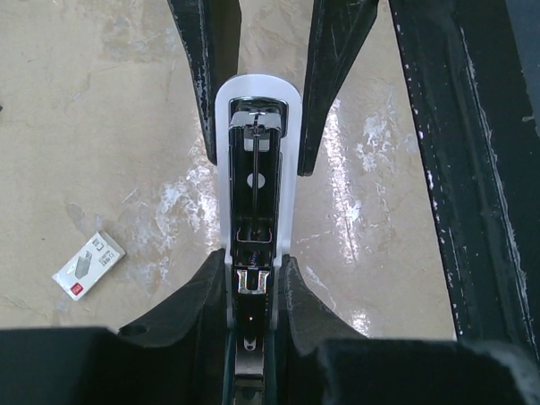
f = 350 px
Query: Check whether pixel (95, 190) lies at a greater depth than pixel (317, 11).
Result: yes
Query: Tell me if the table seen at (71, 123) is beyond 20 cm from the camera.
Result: yes
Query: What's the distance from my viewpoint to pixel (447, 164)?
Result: roughly 32.4 cm
